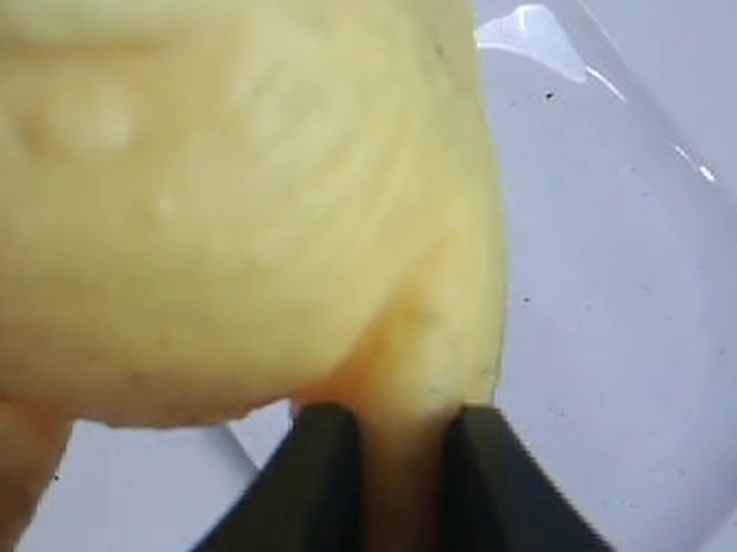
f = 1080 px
> From the camera, how far is the plate near [632, 306]? Give it in cm. Answer in a sentence.
The distance between the camera and the plate near [632, 306] comes out to 46.2 centimetres.
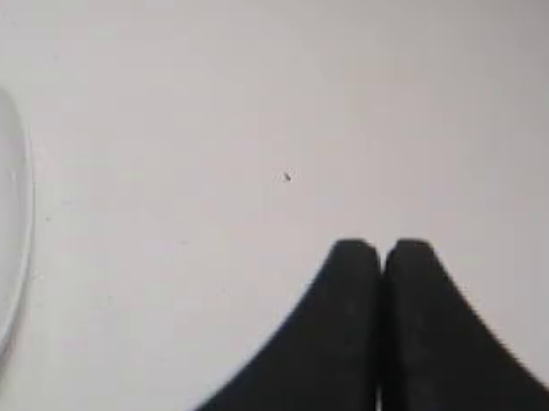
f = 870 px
> From the camera, how far is the point at [89, 167]? Give it in cm. Answer in a sentence.
The distance between the camera and the point at [89, 167] comes out to 46.6 centimetres.
